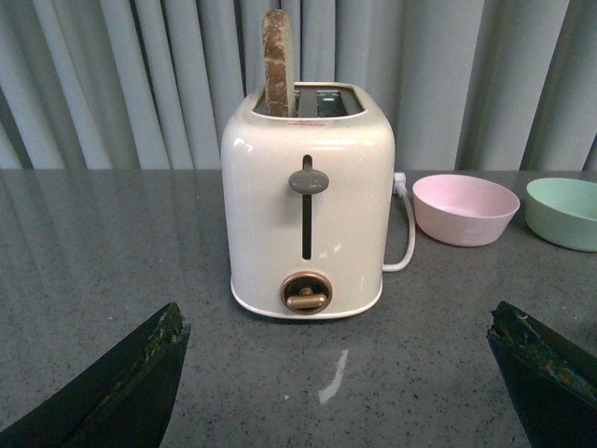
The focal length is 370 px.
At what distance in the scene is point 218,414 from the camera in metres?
0.236

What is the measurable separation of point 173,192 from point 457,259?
0.387m

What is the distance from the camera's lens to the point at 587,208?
18.13 inches

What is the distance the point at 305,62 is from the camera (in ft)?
1.729

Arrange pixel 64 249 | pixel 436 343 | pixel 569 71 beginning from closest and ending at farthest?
pixel 436 343
pixel 64 249
pixel 569 71

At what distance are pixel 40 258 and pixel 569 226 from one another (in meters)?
0.563

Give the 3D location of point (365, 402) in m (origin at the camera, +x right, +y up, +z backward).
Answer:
(0.044, -0.114, -0.244)

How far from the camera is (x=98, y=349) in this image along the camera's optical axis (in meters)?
0.284

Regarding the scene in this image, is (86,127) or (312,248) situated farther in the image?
(86,127)

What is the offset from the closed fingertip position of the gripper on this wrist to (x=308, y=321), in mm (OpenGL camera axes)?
(-1, -55, -207)

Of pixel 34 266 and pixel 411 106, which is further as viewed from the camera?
pixel 411 106

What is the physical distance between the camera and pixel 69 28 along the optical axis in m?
0.519

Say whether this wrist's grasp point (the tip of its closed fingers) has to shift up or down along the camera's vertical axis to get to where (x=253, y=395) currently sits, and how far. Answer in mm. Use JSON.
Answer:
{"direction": "down", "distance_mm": 90}

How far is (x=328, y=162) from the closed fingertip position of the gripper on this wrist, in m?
0.143

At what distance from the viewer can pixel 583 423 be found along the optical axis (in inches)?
2.78

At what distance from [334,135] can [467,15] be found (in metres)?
0.402

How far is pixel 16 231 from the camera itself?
444mm

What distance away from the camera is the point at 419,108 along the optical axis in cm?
57.4

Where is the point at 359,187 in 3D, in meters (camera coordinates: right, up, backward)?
(0.040, 0.027, -0.240)

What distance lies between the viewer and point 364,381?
0.258 m

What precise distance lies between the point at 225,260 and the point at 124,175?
1.033 ft

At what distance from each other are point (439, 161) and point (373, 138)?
1.397 ft

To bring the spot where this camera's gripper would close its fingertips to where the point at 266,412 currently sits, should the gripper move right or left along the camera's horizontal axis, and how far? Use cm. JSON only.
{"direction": "left", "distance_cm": 2.9}

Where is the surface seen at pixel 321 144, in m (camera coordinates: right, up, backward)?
(0.014, 0.052, -0.229)

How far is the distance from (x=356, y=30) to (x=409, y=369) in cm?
44.9

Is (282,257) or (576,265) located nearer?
(282,257)

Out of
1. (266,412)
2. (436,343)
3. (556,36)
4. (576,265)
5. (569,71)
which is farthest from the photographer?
(569,71)
